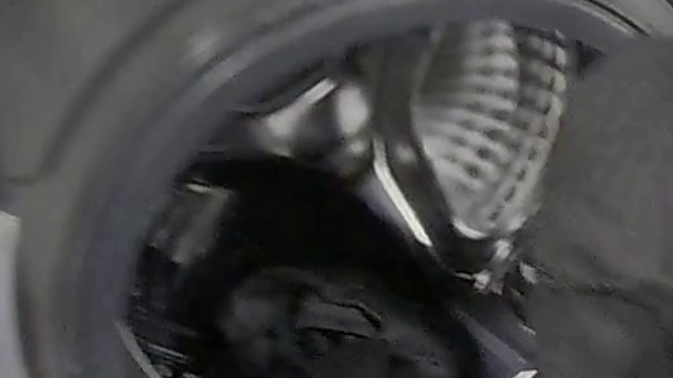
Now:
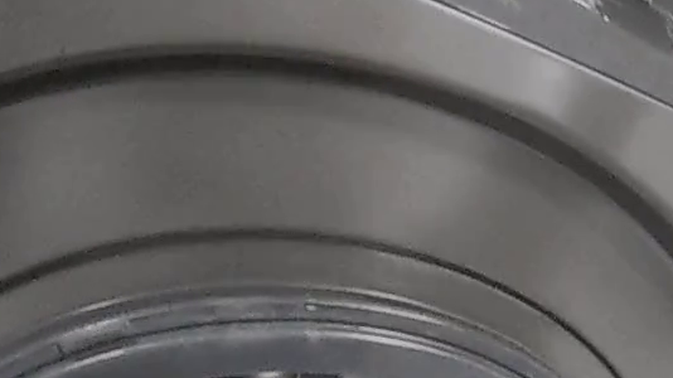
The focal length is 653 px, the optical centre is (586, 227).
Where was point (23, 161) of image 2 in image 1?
out of view
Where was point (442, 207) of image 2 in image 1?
out of view
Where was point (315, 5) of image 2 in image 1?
out of view
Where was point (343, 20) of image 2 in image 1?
out of view
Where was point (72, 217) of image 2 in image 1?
out of view
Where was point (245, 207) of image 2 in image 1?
out of view
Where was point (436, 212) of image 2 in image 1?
out of view
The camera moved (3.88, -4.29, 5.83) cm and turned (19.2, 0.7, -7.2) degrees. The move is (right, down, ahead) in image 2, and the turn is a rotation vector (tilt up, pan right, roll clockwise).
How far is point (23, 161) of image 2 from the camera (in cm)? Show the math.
Match in image 1: out of view, so can't triangulate
Depth by eye ≈ 13.4 cm
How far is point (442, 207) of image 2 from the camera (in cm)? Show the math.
Match in image 1: out of view, so can't triangulate
Depth by eye ≈ 19.6 cm
